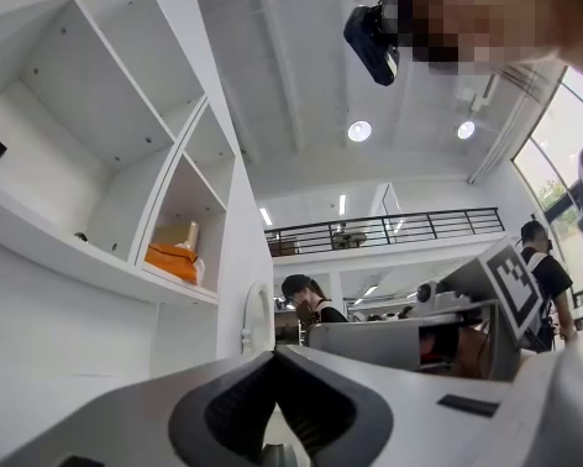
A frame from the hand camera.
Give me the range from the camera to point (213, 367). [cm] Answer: 7.0cm
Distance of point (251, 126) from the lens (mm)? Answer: 4452mm
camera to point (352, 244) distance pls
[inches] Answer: 186.4in
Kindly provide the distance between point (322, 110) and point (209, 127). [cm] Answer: 467.5cm
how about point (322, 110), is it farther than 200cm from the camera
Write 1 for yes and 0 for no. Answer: 1
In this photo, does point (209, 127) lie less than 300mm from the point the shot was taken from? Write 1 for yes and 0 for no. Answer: 0
